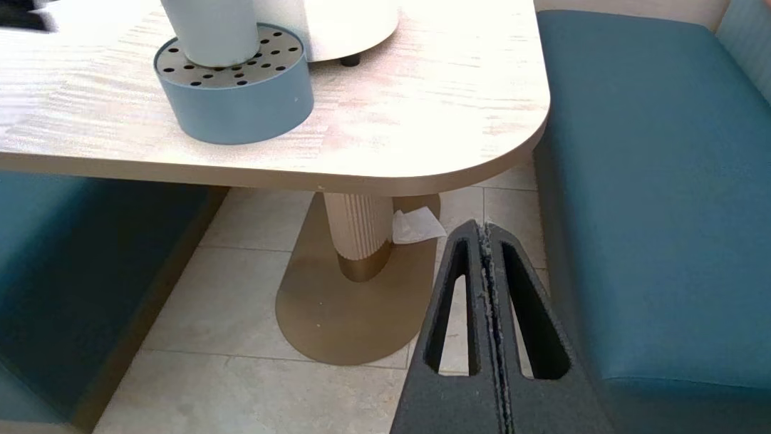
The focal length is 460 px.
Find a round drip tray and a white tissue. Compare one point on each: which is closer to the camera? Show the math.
Round drip tray: at (239, 104), depth ≈ 35.0 cm
White tissue: at (416, 225), depth ≈ 127.9 cm
Comparison: 35.0 < 127.9
Closer: round drip tray
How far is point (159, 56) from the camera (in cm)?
37.2
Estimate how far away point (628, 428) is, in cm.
68.4
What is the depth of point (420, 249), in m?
1.274
